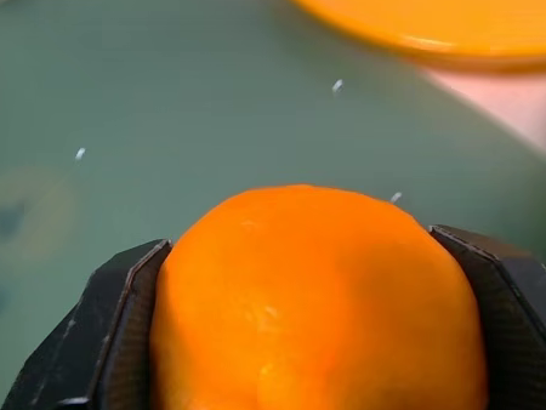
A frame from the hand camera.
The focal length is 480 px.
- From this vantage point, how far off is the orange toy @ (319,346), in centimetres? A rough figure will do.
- 7 cm
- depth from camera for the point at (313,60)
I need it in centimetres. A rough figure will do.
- 20 cm
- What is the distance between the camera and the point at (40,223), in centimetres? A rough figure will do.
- 16 cm
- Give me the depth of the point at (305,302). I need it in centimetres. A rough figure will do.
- 7 cm
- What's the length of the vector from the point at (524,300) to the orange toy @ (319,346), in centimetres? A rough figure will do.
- 3 cm
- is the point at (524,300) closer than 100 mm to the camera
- yes
